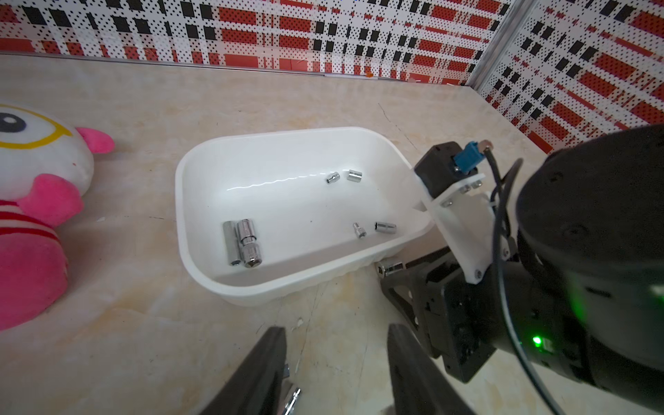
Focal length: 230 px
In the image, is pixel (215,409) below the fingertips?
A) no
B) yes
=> B
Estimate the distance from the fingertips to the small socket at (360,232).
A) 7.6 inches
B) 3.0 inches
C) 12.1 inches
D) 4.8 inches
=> A
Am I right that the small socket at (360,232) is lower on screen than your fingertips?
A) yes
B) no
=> B
